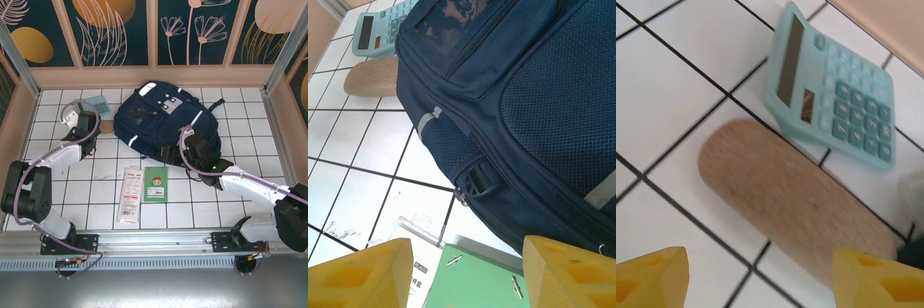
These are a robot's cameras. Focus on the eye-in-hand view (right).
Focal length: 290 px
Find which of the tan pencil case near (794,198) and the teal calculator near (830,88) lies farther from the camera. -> Probably the teal calculator.
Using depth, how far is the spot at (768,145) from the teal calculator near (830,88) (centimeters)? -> They're about 9.6 cm apart.
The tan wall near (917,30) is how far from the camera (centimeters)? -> That's 34.9 cm.
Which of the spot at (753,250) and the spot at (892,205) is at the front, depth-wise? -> The spot at (753,250), it seems.
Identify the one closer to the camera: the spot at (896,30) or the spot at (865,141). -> The spot at (865,141) is closer.
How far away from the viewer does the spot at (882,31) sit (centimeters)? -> Somewhere near 36.2 cm.
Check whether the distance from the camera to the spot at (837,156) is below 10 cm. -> No
